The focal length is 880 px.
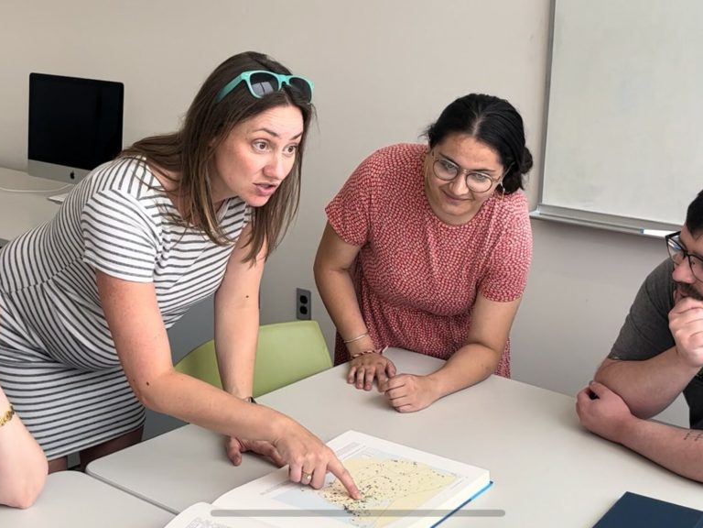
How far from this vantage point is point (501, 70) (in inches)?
113

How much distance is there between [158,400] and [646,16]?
1.85m

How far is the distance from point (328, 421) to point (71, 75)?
2.96m

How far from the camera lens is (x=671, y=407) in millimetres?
2742

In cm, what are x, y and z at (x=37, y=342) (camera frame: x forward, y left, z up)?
(179, 64, -16)

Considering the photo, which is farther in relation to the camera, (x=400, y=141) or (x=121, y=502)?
(x=400, y=141)

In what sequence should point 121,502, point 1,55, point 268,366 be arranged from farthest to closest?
point 1,55
point 268,366
point 121,502

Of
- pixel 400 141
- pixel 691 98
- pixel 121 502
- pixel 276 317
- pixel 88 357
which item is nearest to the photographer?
pixel 121 502

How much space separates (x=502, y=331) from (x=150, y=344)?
935 mm

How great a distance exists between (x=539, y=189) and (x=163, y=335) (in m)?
1.71

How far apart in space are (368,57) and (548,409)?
172cm

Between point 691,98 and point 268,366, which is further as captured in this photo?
point 691,98

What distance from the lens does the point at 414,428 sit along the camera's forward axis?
176cm

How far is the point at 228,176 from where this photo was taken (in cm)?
157

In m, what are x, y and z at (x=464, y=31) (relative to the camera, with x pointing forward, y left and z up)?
(2.92, -0.37, 0.77)

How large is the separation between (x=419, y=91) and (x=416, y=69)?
76 mm

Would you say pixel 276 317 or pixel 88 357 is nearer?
pixel 88 357

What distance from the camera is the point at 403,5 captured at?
9.99 feet

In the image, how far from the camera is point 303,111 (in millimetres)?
1627

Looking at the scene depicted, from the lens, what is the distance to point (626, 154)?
8.74 feet

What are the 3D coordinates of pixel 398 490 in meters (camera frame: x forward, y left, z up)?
(1.43, -0.08, -0.37)

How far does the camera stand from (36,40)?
167 inches

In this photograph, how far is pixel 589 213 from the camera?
9.13 ft
